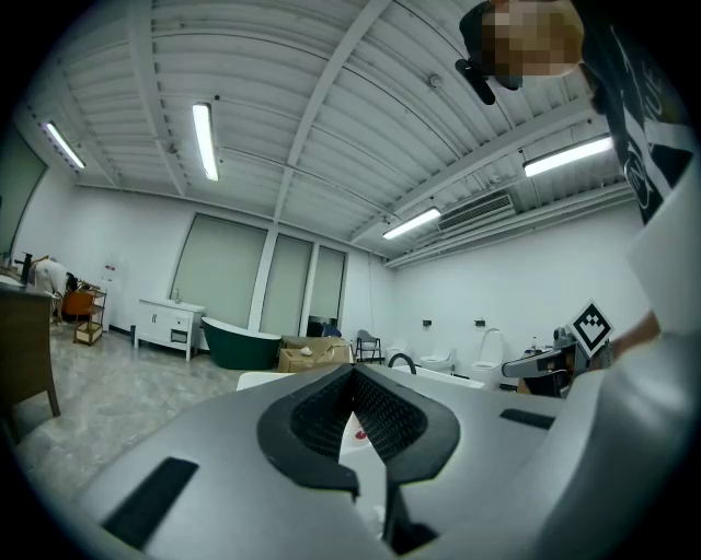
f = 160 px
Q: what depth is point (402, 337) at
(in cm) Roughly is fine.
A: 380 centimeters
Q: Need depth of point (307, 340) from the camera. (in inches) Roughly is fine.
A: 103 inches
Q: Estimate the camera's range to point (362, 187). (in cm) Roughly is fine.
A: 236 centimeters
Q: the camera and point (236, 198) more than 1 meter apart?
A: yes
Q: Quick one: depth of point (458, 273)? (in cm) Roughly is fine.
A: 303 centimeters
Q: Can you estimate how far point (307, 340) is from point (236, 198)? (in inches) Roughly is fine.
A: 118 inches
